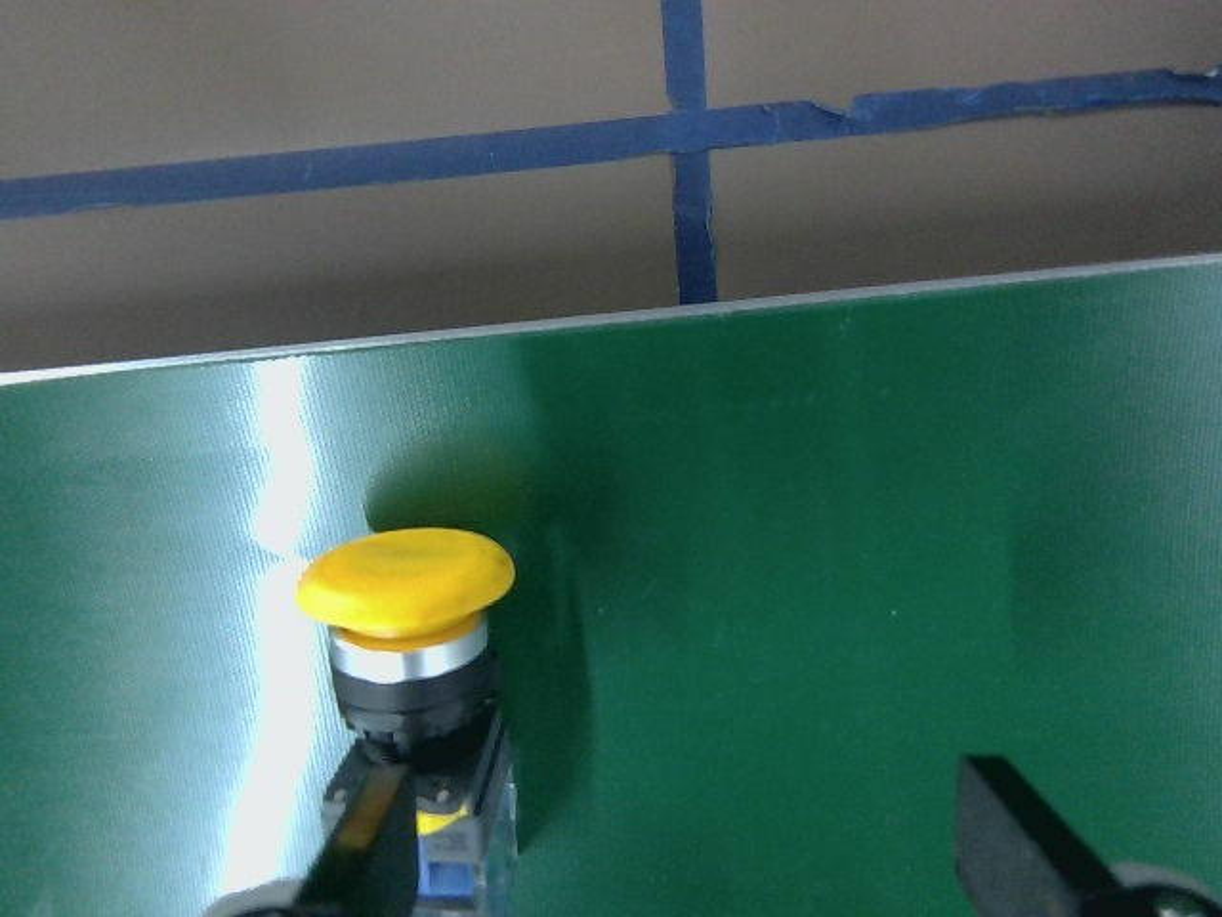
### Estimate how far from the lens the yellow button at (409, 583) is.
15.9 cm

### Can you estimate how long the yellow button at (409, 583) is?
3.8 cm

